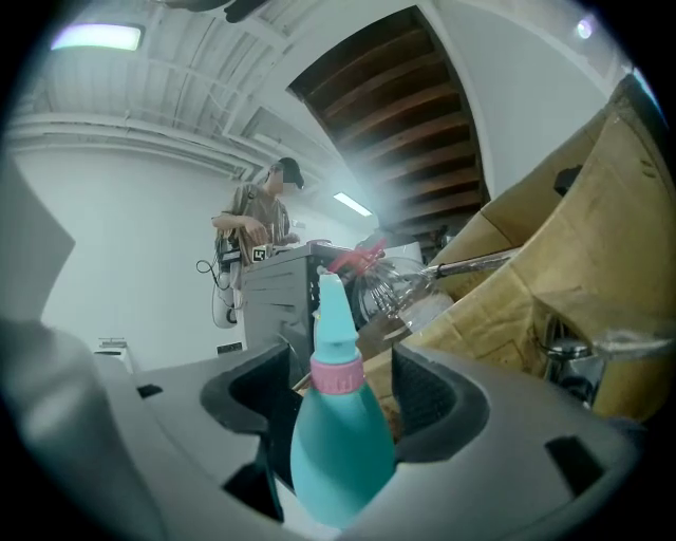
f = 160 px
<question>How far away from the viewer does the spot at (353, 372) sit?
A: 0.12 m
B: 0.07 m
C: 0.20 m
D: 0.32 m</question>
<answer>B</answer>
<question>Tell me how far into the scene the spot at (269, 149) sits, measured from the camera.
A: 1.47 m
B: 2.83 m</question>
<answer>A</answer>
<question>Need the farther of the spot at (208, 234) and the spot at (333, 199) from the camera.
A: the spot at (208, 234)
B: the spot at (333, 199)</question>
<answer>B</answer>
